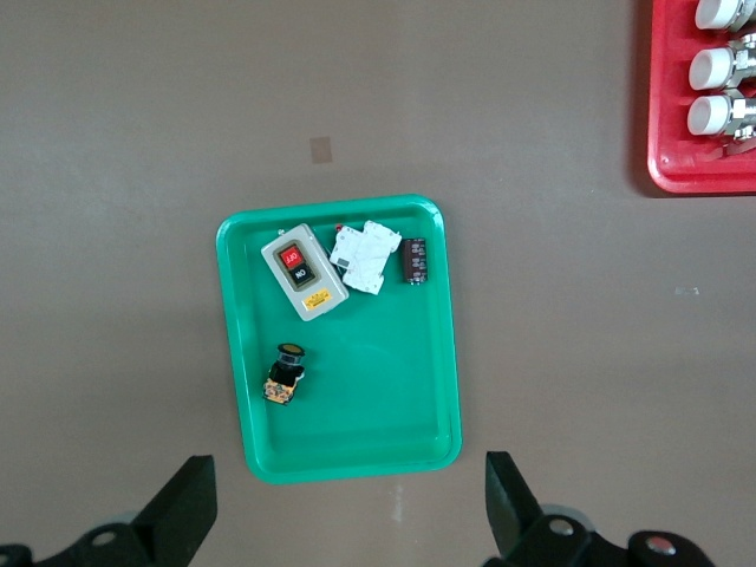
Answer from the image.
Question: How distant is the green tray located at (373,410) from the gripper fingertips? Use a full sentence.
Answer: From the end effector fingertips to the green tray located at (373,410) it is 41.8 centimetres.

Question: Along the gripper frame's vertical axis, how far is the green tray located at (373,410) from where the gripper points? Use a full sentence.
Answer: The up/down offset of the green tray located at (373,410) from the tool axis, in the gripper's own frame, is 12.6 centimetres down.

